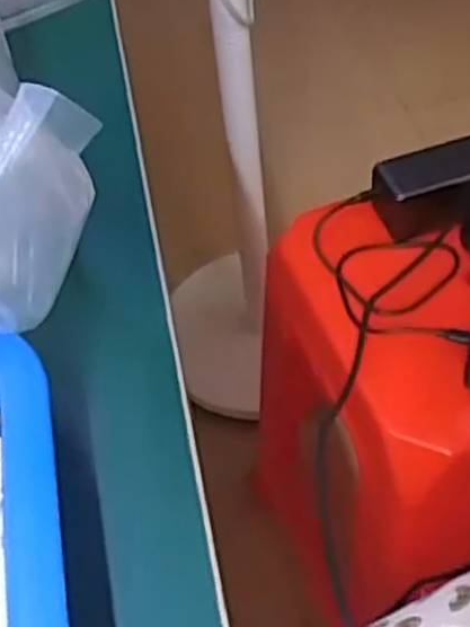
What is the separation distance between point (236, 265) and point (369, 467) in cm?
65.4

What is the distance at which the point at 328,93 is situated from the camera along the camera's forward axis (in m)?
1.861

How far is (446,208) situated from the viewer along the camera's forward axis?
697 millimetres

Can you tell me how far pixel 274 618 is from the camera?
101.7 centimetres

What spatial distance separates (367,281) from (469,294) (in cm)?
8.7

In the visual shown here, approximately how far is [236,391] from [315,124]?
0.892 metres

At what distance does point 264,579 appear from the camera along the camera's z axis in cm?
103.8

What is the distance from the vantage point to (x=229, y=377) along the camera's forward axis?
3.801 feet

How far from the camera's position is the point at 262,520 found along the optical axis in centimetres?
106.3

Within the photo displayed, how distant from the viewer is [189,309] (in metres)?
1.227

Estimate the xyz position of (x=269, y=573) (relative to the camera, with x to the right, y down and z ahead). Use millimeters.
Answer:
(43, 309, 1043)

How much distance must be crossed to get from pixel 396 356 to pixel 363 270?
0.125 m

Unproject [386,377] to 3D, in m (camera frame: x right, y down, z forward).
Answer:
(0.108, 0.045, 0.612)

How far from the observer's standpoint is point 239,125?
934mm

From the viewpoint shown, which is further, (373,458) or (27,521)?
(373,458)

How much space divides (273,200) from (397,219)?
3.990 ft

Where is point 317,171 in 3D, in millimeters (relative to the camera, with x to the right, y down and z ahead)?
(186, -319, 1916)

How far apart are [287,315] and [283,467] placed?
1.340ft

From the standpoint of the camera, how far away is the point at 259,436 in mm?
1111
